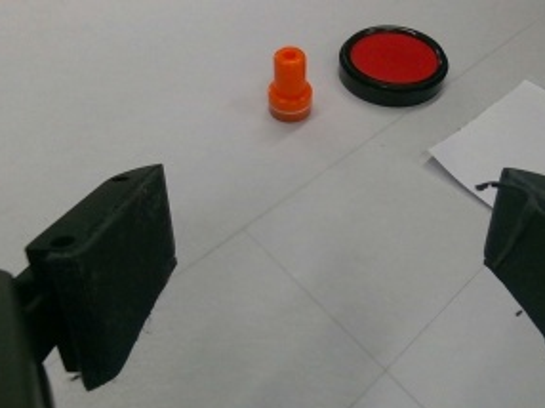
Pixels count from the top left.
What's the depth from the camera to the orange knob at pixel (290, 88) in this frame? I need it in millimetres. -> That's 230 millimetres.
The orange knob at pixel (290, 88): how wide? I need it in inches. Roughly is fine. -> That'd be about 1 inch.
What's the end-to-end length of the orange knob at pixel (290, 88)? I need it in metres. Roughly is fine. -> My estimate is 0.04 metres.
